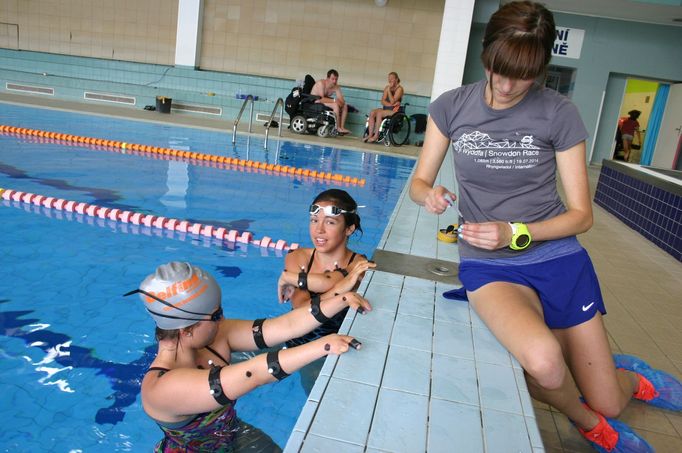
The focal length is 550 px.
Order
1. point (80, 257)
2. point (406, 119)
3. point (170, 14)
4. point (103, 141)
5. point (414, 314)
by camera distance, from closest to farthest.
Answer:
1. point (414, 314)
2. point (80, 257)
3. point (103, 141)
4. point (406, 119)
5. point (170, 14)

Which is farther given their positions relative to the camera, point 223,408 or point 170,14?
point 170,14

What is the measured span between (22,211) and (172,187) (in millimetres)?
1953

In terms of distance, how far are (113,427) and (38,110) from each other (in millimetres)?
11703

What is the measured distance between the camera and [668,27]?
14180mm

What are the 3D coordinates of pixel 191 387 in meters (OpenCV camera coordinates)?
(-0.46, 0.49, 1.67)

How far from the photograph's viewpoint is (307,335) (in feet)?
9.16

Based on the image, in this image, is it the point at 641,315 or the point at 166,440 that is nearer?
the point at 166,440

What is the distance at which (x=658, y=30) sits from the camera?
14.2 metres

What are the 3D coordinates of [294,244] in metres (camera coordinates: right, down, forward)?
(-0.46, 0.18, 5.39)

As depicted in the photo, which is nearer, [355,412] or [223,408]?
[355,412]

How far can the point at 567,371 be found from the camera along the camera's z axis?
1991mm

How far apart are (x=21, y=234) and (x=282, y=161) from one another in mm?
5142

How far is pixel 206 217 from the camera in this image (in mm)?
6047

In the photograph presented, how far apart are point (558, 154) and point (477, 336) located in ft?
2.52

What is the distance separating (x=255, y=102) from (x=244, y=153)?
580 centimetres

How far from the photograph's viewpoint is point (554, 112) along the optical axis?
2072 mm

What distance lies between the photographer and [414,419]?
1492 millimetres

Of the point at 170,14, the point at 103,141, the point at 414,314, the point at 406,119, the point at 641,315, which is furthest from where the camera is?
the point at 170,14

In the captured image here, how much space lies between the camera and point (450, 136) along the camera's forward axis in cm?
233

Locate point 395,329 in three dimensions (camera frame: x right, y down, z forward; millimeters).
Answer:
(204, 385, 2041)

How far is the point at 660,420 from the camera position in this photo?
100 inches

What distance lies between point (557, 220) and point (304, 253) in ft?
4.33
